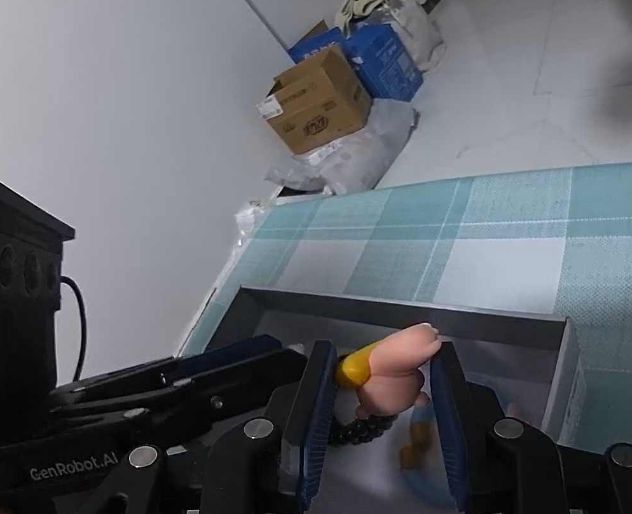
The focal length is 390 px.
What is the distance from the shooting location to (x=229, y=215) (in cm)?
114.8

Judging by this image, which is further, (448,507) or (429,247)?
(429,247)

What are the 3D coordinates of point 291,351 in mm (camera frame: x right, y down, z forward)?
(-10, 35, 145)

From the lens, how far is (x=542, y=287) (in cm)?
17.1

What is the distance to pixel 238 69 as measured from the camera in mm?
1115

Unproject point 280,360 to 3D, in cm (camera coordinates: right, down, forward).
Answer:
(-1.4, 3.8, 14.1)

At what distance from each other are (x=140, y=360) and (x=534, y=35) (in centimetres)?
166.1

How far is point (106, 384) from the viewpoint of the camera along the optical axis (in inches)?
6.40

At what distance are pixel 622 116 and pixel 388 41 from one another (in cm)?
78.8

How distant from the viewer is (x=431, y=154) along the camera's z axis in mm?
1013

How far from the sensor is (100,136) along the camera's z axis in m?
0.87

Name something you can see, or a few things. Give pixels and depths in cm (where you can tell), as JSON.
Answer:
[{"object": "pink-and-yellow charm", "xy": [397, 366], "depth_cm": 10.3}, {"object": "blue ring", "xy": [425, 471]}]

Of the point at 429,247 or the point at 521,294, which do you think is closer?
the point at 521,294

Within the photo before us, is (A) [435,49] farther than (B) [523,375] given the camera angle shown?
Yes

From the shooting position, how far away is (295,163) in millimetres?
1132

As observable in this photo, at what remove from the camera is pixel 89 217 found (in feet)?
2.86

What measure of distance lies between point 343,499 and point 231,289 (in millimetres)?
226

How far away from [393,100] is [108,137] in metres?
0.86
